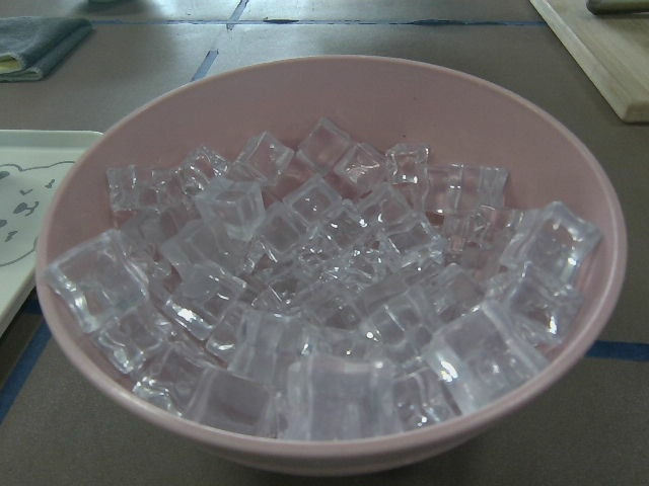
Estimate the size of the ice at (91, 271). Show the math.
Actual span ≈ 2.5 cm
Opposite edges: (77, 246), (117, 315)
Span in the image = sqrt((117 - 77)^2 + (315 - 246)^2) = 80 px
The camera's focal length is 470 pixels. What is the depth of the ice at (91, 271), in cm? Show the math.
Distance from the camera = focal length * actual span / span in the image = 470 * 2.5 / 80 = 14.7 cm
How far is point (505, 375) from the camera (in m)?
0.13
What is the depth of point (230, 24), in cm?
52.5
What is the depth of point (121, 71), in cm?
45.7
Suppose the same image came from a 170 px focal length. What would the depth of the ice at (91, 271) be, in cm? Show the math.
Distance from the camera = focal length * actual span / span in the image = 170 * 2.5 / 80 = 5.3 cm
